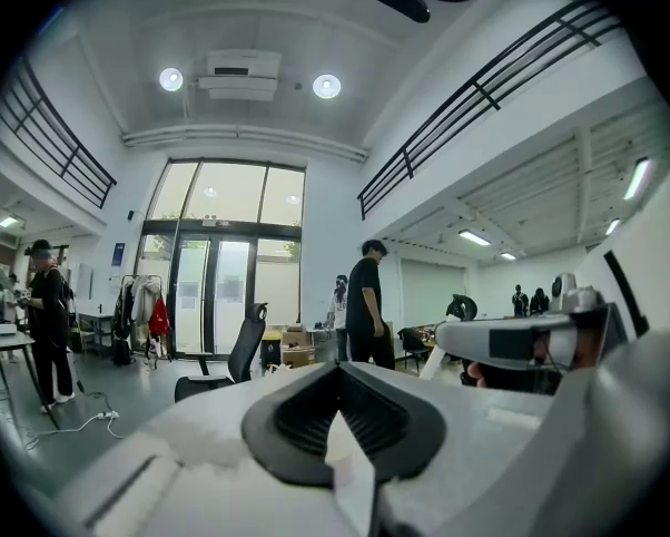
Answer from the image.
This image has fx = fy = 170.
Can you tell if point (x=473, y=285) is closer to the camera than point (x=276, y=211)?
A: Yes
B: No
B
What margin of depth does point (x=217, y=166) have over point (x=331, y=337)?
A: 0.50 m
B: 1.00 m
C: 0.35 m
D: 0.71 m
A
Find the depth of point (x=403, y=232).
A: 3.33 m
B: 1.81 m
C: 6.14 m
A
How far away does point (x=185, y=242) sit from the point where this was shot?
A: 5.29 m
B: 2.69 m
C: 10.41 m
B
How far is point (x=331, y=337) from point (x=336, y=226)?
A: 2.21 m
B: 3.59 m
C: 5.83 m
A
